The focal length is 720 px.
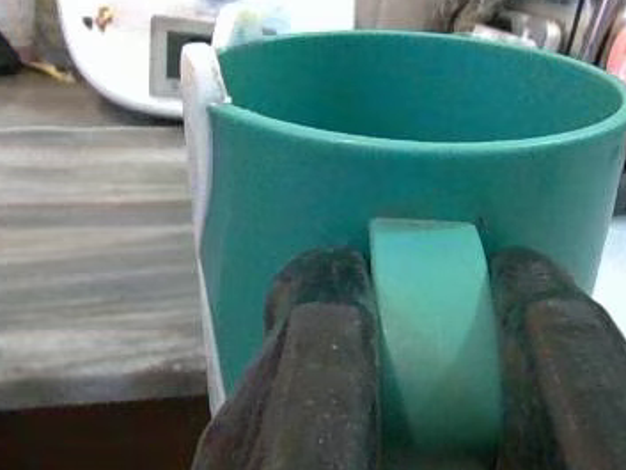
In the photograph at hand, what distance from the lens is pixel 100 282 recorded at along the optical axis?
391 mm

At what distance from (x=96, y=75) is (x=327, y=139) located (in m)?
0.62

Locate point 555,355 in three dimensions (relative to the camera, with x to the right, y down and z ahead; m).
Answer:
(0.023, 0.011, 0.067)

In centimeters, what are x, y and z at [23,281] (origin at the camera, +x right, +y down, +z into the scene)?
(-15.1, 2.4, 38.3)

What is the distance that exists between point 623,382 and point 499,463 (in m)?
0.02

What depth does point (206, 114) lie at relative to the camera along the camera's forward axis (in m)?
0.11

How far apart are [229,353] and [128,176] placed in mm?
438

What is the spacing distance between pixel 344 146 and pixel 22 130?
584mm

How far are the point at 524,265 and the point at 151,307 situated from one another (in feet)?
1.02

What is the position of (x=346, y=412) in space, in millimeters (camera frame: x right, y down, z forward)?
(3, 15, 61)

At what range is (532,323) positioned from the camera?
7.2 centimetres

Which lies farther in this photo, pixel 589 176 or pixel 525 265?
pixel 589 176

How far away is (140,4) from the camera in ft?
2.31

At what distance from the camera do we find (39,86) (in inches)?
30.62

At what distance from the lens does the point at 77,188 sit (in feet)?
1.67

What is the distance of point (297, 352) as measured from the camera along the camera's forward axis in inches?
2.70

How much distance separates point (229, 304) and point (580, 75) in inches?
3.46

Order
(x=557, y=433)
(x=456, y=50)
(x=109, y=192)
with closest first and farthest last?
1. (x=557, y=433)
2. (x=456, y=50)
3. (x=109, y=192)

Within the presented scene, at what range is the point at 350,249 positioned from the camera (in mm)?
102

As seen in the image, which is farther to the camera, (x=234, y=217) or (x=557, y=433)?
(x=234, y=217)

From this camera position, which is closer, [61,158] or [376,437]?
[376,437]

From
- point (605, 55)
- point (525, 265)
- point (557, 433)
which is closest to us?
point (557, 433)

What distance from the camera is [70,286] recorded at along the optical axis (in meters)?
0.38
